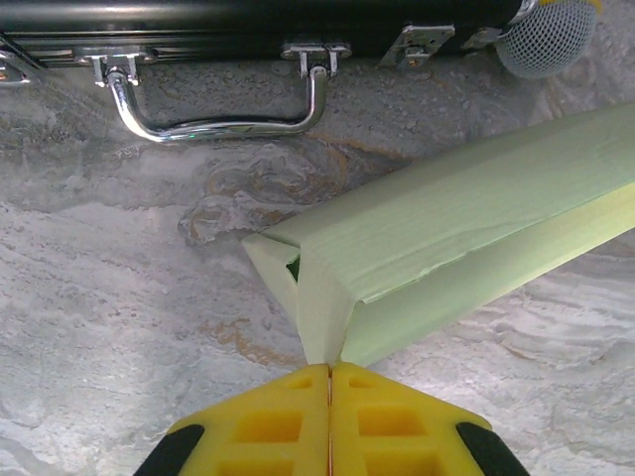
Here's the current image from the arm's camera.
<question>Find the depth of the case handle at (218, 124). Roughly is fine.</question>
<answer>Approx. 21 centimetres</answer>
<question>How far back from the lens is the point at (539, 114)? Roughly is fine.</question>
<answer>Approx. 25 centimetres</answer>
<question>the depth at the point at (591, 419)? Roughly is fine.</question>
<answer>Approx. 26 centimetres</answer>
<question>What's the range from the camera to the point at (343, 79)? Roughly is fine.</question>
<answer>Approx. 23 centimetres</answer>
<question>Camera distance of the point at (177, 200)? Roughly is fine.</question>
<answer>Approx. 21 centimetres</answer>
<question>Is the point at (566, 390) more distant from the camera than 20 centimetres? (yes/no)</question>
<answer>Yes</answer>
<question>depth from camera for the point at (324, 182)
Roughly is fine.</question>
<answer>Approx. 23 centimetres</answer>
